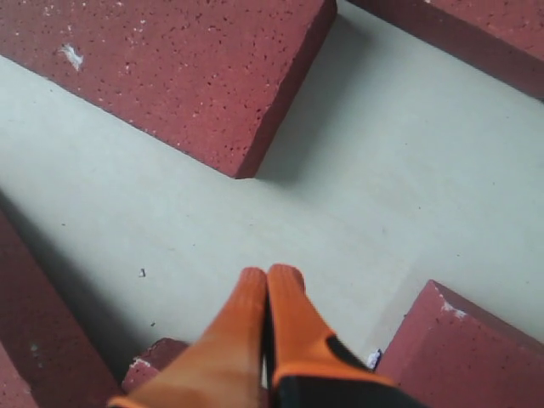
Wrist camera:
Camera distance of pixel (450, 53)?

Roughly 24.8 centimeters.

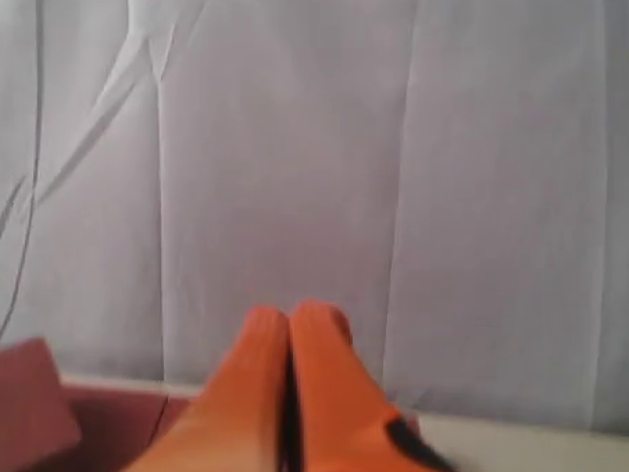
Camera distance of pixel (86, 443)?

Roughly 58.4 centimeters.

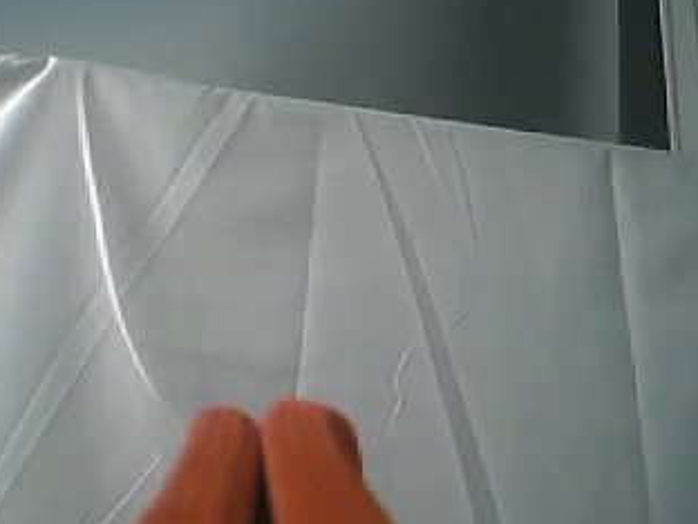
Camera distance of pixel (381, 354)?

Roughly 74.4 centimeters.

